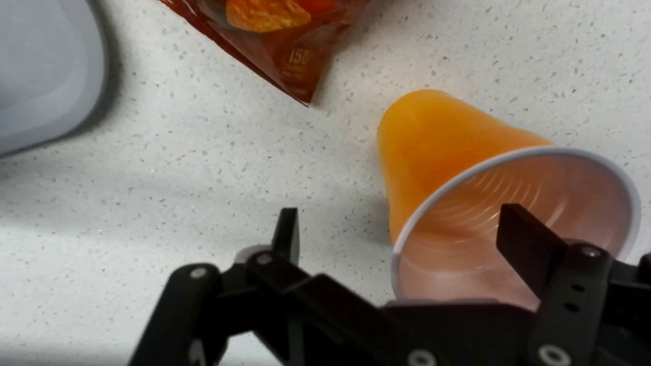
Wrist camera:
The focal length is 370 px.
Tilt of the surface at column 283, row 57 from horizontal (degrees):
35
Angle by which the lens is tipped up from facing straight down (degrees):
31
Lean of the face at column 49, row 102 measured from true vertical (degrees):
43
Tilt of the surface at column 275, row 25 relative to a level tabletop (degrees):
24
